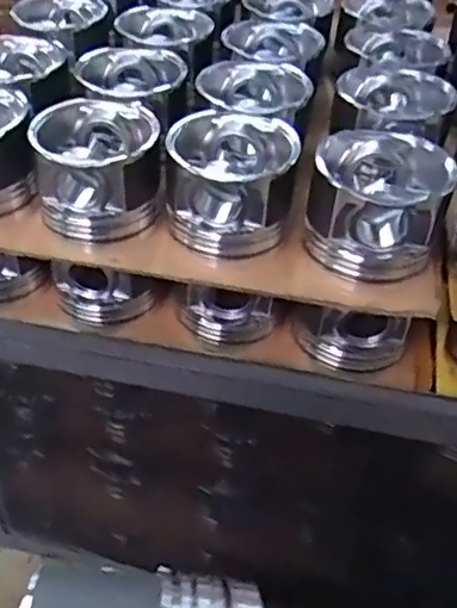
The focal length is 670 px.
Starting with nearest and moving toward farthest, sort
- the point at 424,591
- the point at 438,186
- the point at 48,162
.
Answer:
the point at 48,162 → the point at 438,186 → the point at 424,591

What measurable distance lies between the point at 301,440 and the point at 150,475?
19.9 cm

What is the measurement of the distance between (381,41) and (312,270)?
354 mm

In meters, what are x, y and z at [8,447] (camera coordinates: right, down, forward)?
(-0.289, 0.189, 0.871)

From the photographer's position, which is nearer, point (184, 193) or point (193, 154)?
point (184, 193)

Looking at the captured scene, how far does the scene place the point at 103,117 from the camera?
2.015ft

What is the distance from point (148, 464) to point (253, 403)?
291 mm

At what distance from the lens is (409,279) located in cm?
57.4

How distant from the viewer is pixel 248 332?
659mm

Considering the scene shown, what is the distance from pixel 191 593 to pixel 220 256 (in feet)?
1.13

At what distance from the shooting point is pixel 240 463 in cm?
82.1

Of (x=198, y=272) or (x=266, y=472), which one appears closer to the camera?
(x=198, y=272)

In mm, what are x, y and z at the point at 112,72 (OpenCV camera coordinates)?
(-124, -249, 707)

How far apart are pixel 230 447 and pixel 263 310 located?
241 mm

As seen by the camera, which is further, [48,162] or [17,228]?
[17,228]

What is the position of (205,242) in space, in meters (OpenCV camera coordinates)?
(-0.020, -0.054, 0.588)

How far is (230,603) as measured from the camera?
297 millimetres

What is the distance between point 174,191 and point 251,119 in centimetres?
10.4

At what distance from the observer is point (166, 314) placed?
0.69m

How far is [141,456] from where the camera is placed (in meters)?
0.84

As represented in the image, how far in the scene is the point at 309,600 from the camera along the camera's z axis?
2.928 feet

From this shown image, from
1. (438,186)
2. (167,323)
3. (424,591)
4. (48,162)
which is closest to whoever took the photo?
(48,162)

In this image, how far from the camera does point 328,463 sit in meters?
0.80
